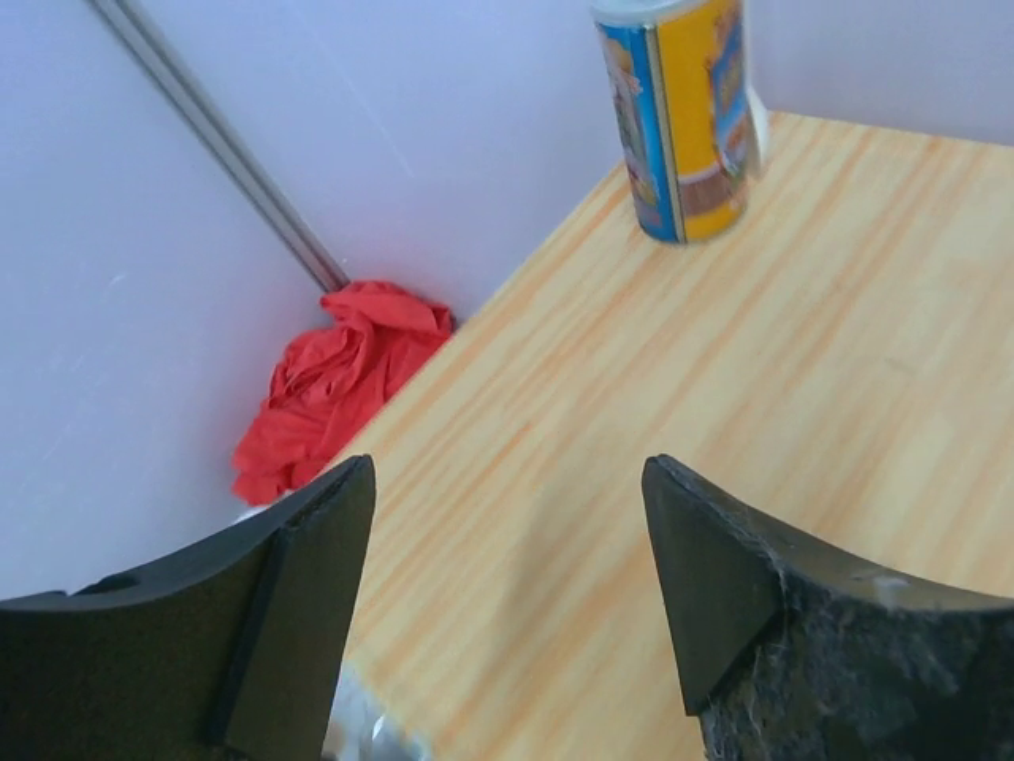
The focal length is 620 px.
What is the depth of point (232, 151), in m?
0.71
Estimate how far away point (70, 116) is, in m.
0.57
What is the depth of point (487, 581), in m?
0.28
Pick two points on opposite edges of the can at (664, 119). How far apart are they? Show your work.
Real span ~ 6.6 cm
Opposite edges: (617, 123), (749, 113)
Span in the image = sqrt((749 - 617)**2 + (123 - 113)**2) = 132 px
